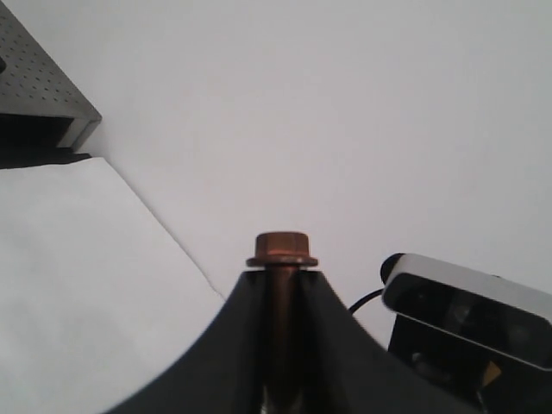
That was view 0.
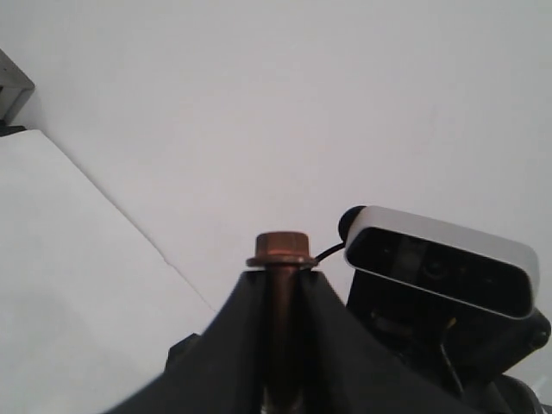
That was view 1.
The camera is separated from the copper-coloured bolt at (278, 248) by 0.110 meters.
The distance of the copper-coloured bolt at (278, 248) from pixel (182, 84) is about 0.562 meters.
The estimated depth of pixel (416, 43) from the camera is 0.541 meters.
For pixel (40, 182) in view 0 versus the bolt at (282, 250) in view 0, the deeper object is pixel (40, 182) in view 0.
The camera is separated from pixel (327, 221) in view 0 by 0.637 meters.
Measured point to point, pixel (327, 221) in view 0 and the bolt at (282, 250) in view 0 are 0.529 meters apart.
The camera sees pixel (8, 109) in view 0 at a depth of 0.572 meters.
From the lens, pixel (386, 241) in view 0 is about 0.613 meters away.
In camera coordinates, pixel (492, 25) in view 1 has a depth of 0.517 meters.
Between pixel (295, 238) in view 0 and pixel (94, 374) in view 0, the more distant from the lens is pixel (94, 374) in view 0.
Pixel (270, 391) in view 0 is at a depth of 0.106 meters.
